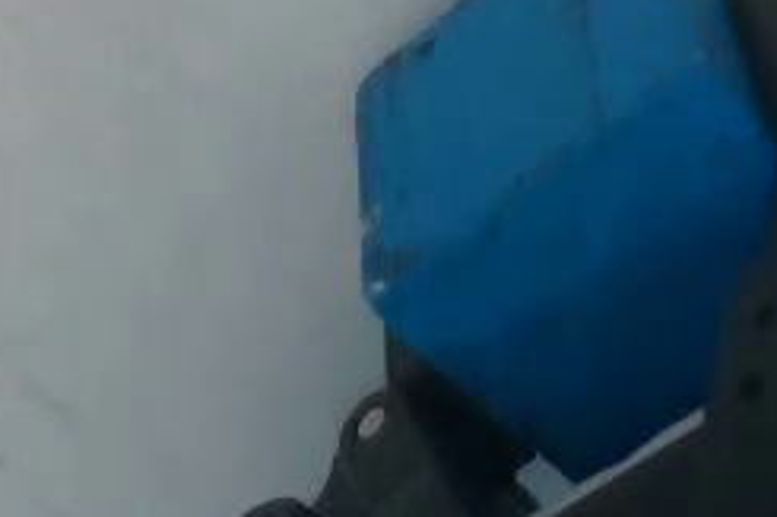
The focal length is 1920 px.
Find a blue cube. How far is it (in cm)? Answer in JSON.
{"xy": [562, 144], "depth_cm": 23.0}
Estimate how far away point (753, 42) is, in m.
0.236
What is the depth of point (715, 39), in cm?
23.1
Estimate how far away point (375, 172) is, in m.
0.258
